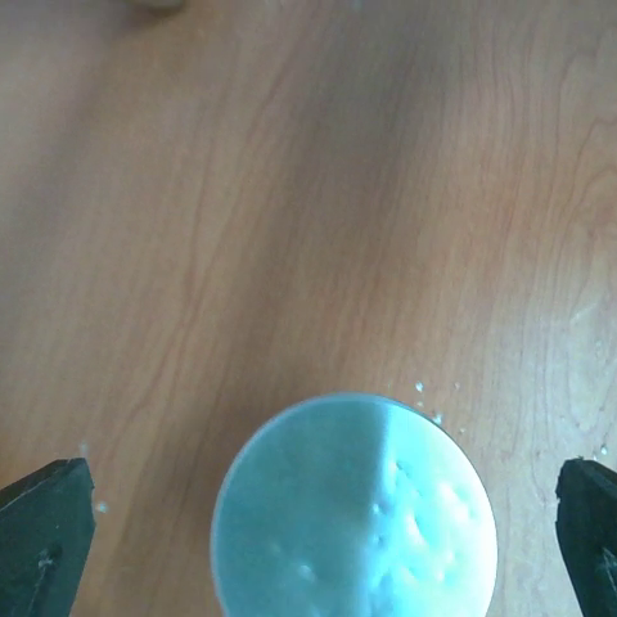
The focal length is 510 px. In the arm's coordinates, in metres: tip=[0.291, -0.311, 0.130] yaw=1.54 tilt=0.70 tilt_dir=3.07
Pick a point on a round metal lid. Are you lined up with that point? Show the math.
Round metal lid: pixel (354, 513)
Going straight down, the gripper lands at: (319, 476)
Gap right in the picture ≈ 0.010 m
Gap up in the picture ≈ -0.010 m
Picture right, in the arm's axes = (cos(yaw), sin(yaw)) = (cos(1.54), sin(1.54)) = (0.031, 1.000)
Picture up, in the arm's axes = (-sin(yaw), cos(yaw)) = (-1.000, 0.031)
Move = gap right × picture right + gap up × picture up = 0.010 × (0.031, 1.000) + (-0.010) × (-1.000, 0.031) = (0.010, 0.010) m
Target = tip + move = (0.291, -0.311) + (0.010, 0.010) = (0.301, -0.301) m
Length of the move = √(0.010² + 0.010²) = 0.014 m
Lined up (within 0.02 m)? 0.014 < 0.02, so yes
